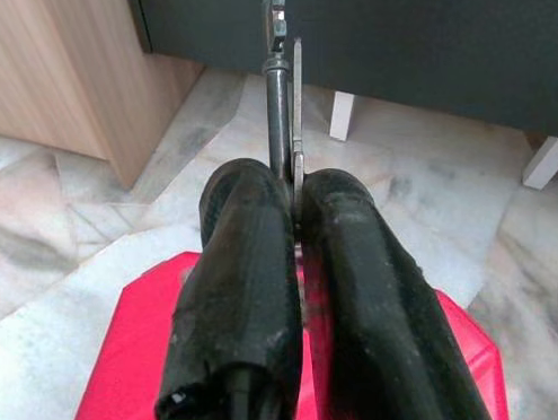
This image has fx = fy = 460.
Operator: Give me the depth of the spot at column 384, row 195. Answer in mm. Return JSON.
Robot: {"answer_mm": 893}
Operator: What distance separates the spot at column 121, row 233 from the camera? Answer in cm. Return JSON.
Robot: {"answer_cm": 84.3}
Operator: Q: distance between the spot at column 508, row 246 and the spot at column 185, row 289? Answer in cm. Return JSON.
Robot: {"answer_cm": 88.8}
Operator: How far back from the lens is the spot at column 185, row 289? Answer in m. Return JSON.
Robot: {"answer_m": 0.065}
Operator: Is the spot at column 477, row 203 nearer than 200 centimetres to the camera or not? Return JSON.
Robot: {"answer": true}
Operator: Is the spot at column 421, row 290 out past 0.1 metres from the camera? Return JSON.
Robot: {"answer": false}
